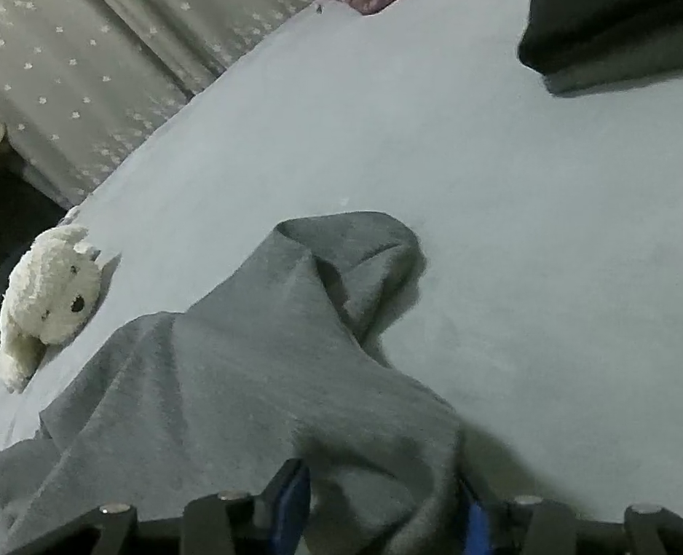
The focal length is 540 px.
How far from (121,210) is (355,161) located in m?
0.680

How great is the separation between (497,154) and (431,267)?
0.272ft

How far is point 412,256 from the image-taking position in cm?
26.3

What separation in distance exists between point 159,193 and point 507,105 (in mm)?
619

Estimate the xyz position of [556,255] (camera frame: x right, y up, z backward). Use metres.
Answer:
(0.086, 0.010, -0.206)

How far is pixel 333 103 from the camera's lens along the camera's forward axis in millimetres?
532

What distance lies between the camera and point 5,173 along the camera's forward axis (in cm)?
223.7

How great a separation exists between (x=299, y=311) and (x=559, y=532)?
16.2 cm

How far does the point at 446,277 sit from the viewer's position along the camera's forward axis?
240 mm

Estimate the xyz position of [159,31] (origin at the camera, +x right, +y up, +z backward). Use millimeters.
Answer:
(-789, 1080, -2080)

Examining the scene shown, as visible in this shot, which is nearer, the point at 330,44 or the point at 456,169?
the point at 456,169

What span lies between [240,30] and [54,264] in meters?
1.900

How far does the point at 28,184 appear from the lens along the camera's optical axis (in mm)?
2370

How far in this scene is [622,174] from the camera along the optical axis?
8.32 inches

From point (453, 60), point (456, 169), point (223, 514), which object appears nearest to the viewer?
point (223, 514)

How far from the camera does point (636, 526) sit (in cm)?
7.4

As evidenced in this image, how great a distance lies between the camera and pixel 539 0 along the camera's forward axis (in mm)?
277

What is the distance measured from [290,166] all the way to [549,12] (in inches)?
10.73

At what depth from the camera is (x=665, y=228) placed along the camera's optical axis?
177 mm

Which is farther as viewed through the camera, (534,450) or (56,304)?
(56,304)

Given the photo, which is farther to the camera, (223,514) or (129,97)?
(129,97)

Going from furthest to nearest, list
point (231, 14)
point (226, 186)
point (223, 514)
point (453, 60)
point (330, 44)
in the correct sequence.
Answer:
point (231, 14) → point (330, 44) → point (226, 186) → point (453, 60) → point (223, 514)

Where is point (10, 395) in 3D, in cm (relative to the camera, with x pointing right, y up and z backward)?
(-49.3, -15.8, -67.7)
